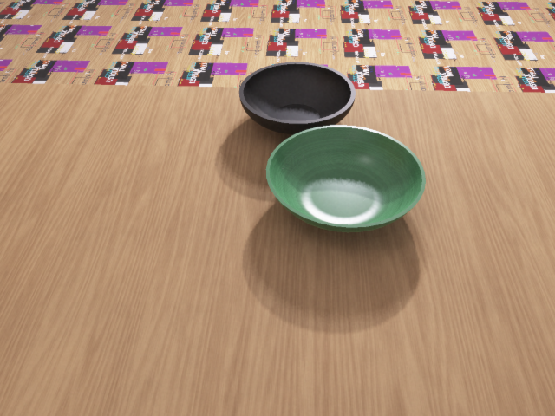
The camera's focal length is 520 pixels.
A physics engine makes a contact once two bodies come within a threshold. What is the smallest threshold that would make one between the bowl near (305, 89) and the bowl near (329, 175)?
0.2 inches.

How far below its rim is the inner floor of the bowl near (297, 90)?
1.3 inches.

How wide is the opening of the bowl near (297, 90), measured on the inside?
4.4 inches.

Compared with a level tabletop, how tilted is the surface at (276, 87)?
41 deg.

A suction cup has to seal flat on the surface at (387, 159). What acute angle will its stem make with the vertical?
47 deg.

